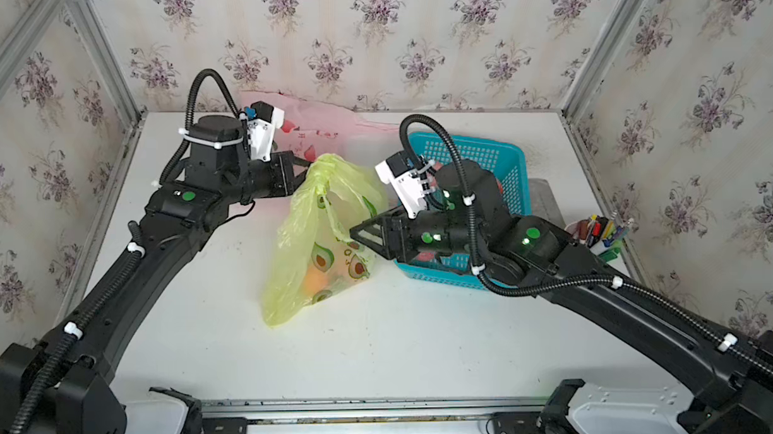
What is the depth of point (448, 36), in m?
1.10
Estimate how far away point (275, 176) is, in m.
0.68
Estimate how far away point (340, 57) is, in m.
1.14
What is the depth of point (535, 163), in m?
1.12
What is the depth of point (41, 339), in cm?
41.8
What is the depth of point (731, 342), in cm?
42.1
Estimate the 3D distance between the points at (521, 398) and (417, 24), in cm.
79.1
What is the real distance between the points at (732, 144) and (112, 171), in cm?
129.5
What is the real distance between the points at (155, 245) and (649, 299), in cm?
51.4
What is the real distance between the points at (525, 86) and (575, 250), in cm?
80.1
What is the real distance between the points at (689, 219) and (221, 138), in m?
0.89
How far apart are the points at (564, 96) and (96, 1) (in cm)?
117.4
